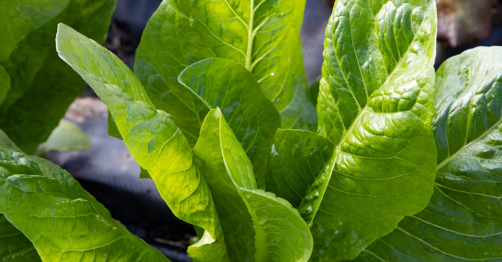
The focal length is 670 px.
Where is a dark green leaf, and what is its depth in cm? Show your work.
Position in the image: (235, 105)
Edge pixels: (200, 61), (269, 150)
Apparent span = √((269 - 200)² + (150 - 61)²) = 113 px
Actual span ≈ 7.5 cm
Depth = focal length × actual span / apparent span = 670 × 7.5 / 113 = 44.5 cm
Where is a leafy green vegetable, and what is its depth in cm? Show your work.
Position in the image: (148, 138)
Edge pixels: (62, 24), (226, 259)
Apparent span = √((226 - 62)² + (259 - 24)²) = 287 px
Actual span ≈ 15.9 cm
Depth = focal length × actual span / apparent span = 670 × 15.9 / 287 = 37.1 cm
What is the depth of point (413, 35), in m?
0.380
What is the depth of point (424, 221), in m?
0.435
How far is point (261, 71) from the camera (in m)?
0.479
